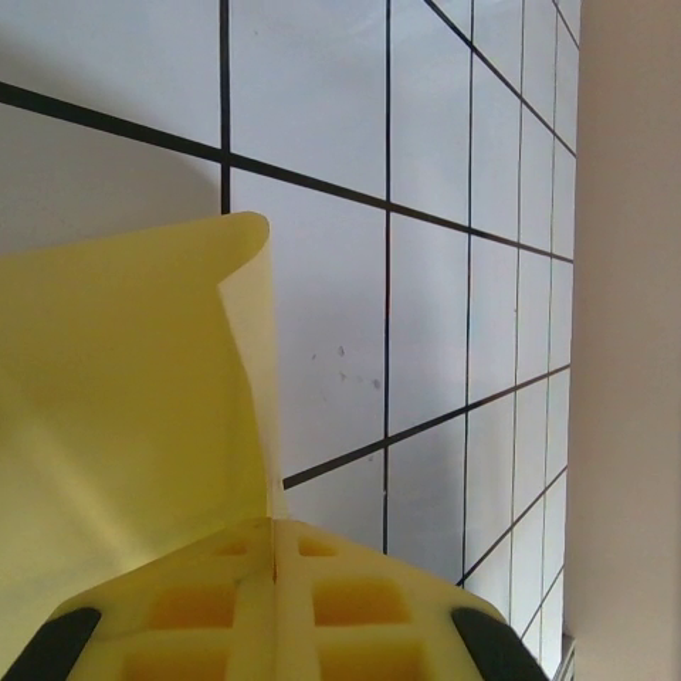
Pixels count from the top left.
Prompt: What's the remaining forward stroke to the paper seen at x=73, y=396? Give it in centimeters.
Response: 3.4cm.

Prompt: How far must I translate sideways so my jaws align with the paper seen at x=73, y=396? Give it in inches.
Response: Left by 1.6in.

